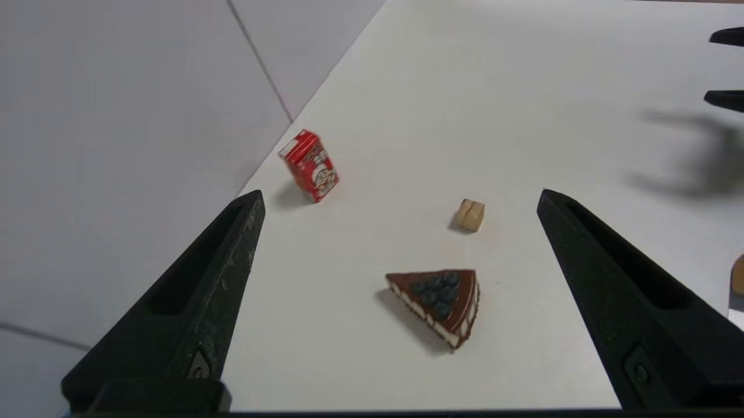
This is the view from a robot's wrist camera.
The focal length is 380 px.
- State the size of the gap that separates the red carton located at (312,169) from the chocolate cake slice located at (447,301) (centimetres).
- 16 cm.
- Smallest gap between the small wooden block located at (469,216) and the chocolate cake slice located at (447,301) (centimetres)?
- 7 cm.
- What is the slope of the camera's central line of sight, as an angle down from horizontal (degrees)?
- 54 degrees.
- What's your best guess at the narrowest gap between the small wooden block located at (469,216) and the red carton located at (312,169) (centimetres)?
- 17 cm.
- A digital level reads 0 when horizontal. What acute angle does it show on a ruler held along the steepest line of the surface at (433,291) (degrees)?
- 3 degrees.
